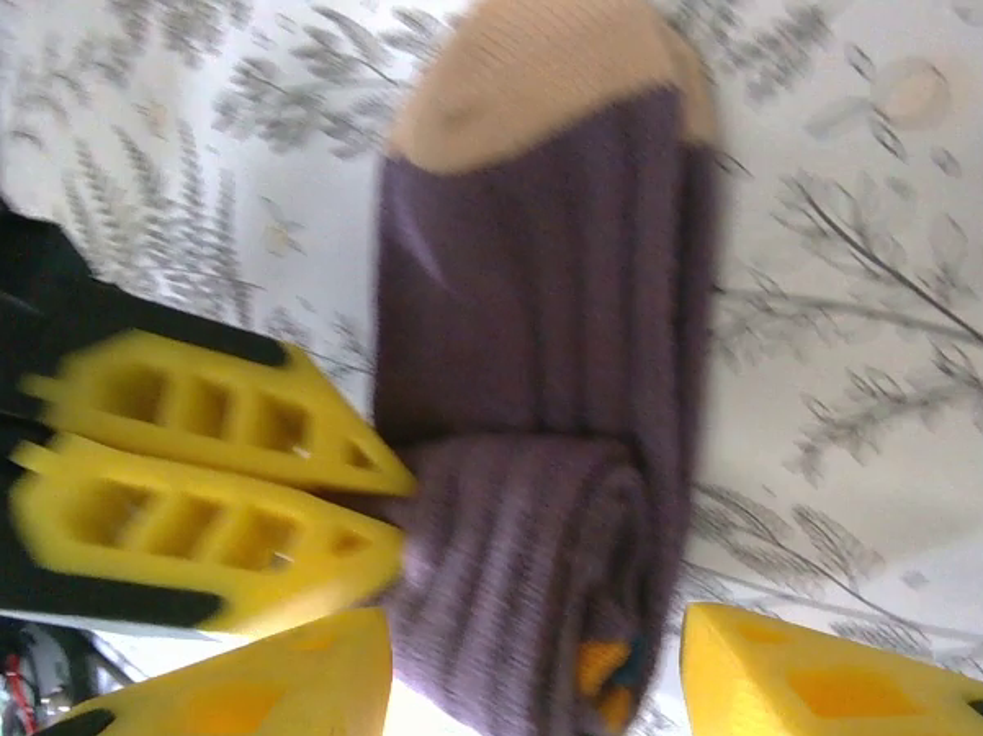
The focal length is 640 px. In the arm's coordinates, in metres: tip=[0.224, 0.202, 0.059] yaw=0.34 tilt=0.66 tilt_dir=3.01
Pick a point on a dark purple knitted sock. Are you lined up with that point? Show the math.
Dark purple knitted sock: at (542, 326)
Spot straight below the gripper: (586, 595)
Gap right in the picture ~ -0.023 m
Gap up in the picture ~ 0.043 m
Picture right, in the arm's axes = (cos(yaw), sin(yaw)) = (cos(0.34), sin(0.34)) = (0.943, 0.333)
Picture up, in the arm's axes = (-sin(yaw), cos(yaw)) = (-0.333, 0.943)
Move = gap right * picture right + gap up * picture up = -0.023 * (0.943, 0.333) + 0.043 * (-0.333, 0.943) = (-0.036, 0.033) m
Goal = tip + move = (0.224, 0.202) + (-0.036, 0.033) = (0.188, 0.235) m
Length of the move = sqrt((-0.036)**2 + 0.033**2) = 0.049 m
Lined up (within 0.02 m)? 0.049 >= 0.02, so no
